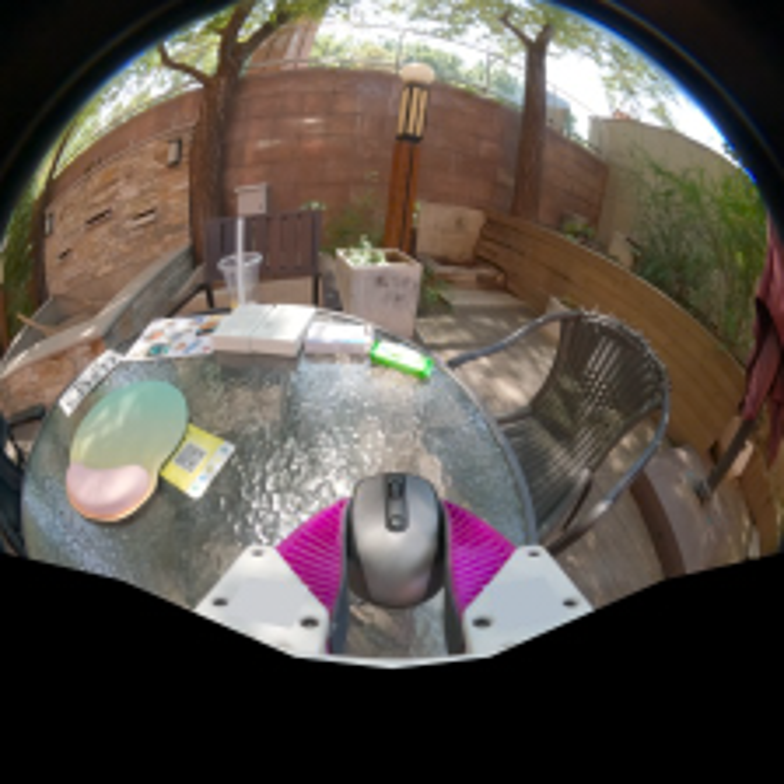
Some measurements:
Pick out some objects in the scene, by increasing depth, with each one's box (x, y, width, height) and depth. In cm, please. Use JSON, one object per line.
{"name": "yellow QR code card", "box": [161, 424, 73, 73], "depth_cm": 29.3}
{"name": "bright green packet", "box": [371, 340, 63, 38], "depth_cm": 45.2}
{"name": "sticker sheet", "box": [126, 315, 98, 45], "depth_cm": 46.4}
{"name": "white box", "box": [304, 322, 70, 32], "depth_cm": 46.5}
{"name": "clear plastic cup", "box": [217, 252, 45, 56], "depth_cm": 48.9}
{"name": "black wicker chair", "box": [448, 312, 220, 241], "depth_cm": 73.4}
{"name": "brown slatted chair", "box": [168, 210, 154, 105], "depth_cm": 105.1}
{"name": "white planter", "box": [336, 248, 88, 92], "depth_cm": 173.0}

